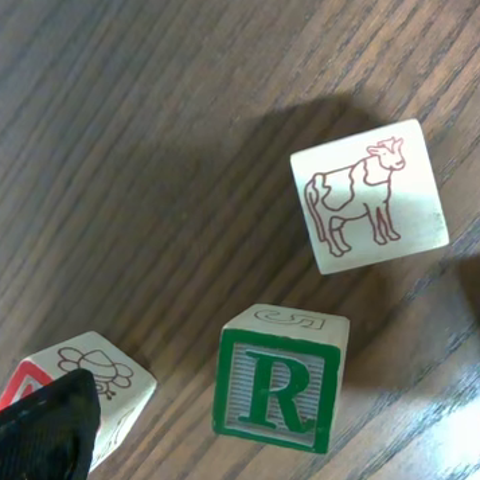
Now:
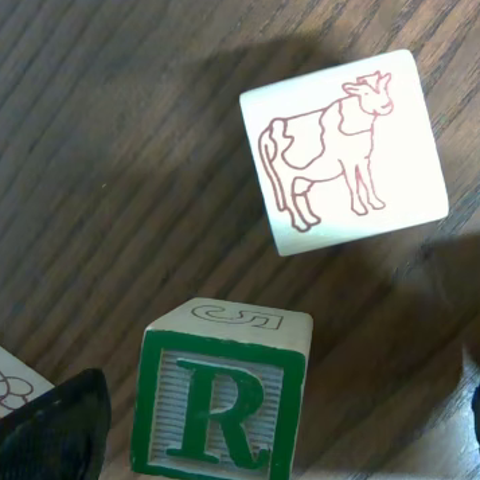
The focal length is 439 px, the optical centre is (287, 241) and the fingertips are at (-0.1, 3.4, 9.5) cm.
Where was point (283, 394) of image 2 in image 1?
[324, 378]
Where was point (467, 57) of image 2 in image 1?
[475, 108]
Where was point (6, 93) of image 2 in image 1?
[110, 145]
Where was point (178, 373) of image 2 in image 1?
[246, 360]
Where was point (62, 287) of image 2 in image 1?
[153, 294]
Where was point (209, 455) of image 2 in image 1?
[269, 422]
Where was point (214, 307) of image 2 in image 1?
[271, 311]
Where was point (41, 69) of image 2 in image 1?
[137, 126]
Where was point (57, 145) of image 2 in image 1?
[148, 185]
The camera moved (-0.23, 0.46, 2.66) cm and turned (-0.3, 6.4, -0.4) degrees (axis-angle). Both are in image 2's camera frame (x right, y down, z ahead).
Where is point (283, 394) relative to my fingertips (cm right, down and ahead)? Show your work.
Same point in image 1: (324, 378)
Lens distortion: small
With the camera's turn undone = (324, 378) rotated by (0.3, -6.4, 0.4) degrees = (274, 375)
Parallax in y = 375 − 394 = -19 px
Pixels from centre = 375 − 241 = 134 px
Depth = (focal length × move down − pixels from centre × move ahead) ÷ parallax = (439 × 0.46 − 134 × 2.66) ÷ (-19) = (201.94 − 356.44) ÷ (-19) = -154.5 ÷ (-19) = 8.1 cm
Right of the camera = (x − centre x) × depth ÷ focal length = (283 − 287) × 8.1 ÷ 439 = -0.1 cm
Down from the camera = (y − centre y) × depth ÷ focal length = (394 − 241) × 8.1 ÷ 439 = 2.8 cm
Offset = (right, down, depth) − fingertips = (-0.1, 2.8, 8.1) − (-0.1, 3.4, 9.5) = (0.0, -0.6, -1.4) cm
Between the fingers? maybe
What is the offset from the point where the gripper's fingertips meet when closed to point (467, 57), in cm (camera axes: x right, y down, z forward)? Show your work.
Same point in image 1: (475, 108)
Lens distortion: small
With the camera's turn undone = (475, 108) rotated by (0.3, -6.4, 0.4) degrees = (421, 112)
Parallax in y = 112 − 57 = 55 px
Pixels from centre = 112 − 241 = -129 px
Depth = (focal length × move down − pixels from centre × move ahead) ÷ parallax = (439 × 0.46 − (-129) × 2.66) ÷ 55 = (201.94 − (-343.14)) ÷ 55 = 545.08 ÷ 55 = 9.9 cm
Right of the camera = (x − centre x) × depth ÷ focal length = (467 − 287) × 9.9 ÷ 439 = 4.1 cm
Down from the camera = (y − centre y) × depth ÷ focal length = (57 − 241) × 9.9 ÷ 439 = -4.1 cm
Offset = (right, down, depth) − fingertips = (4.1, -4.1, 9.9) − (-0.1, 3.4, 9.5) = (4.2, -7.5, 0.4) cm
Between the fingers? no
